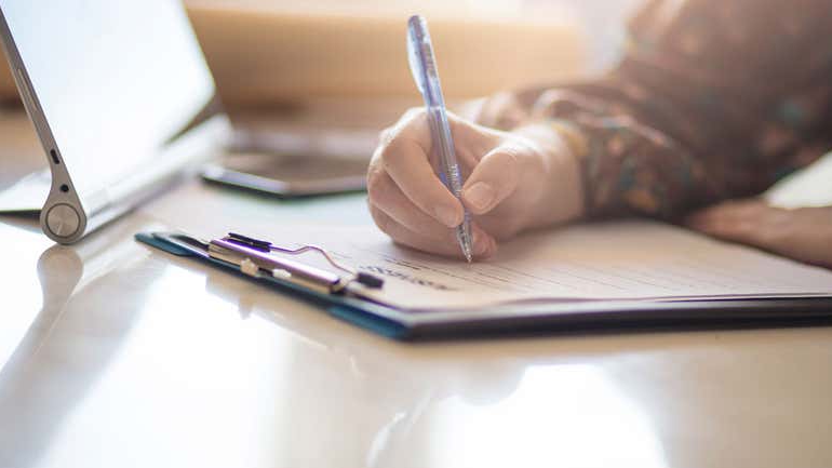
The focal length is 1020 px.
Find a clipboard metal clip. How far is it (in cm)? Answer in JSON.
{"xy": [287, 267], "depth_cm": 47.5}
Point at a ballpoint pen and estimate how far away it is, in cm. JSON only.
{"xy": [437, 119], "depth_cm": 52.5}
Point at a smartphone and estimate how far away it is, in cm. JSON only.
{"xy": [289, 174], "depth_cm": 79.2}
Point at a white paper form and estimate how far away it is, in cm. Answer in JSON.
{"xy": [581, 268], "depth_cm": 51.8}
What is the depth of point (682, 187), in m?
0.693
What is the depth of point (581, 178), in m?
0.671
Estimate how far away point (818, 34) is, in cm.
73.2
